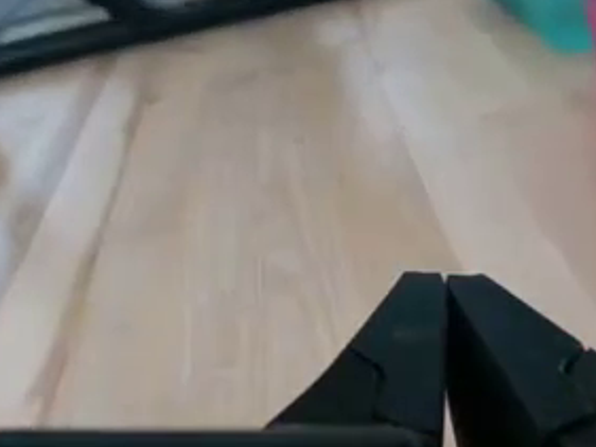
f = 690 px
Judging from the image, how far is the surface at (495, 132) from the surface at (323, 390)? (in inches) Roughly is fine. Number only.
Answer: 15
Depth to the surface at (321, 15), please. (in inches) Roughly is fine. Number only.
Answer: 27
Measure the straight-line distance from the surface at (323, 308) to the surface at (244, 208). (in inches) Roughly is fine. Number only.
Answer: 4
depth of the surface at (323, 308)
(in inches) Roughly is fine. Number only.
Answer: 13
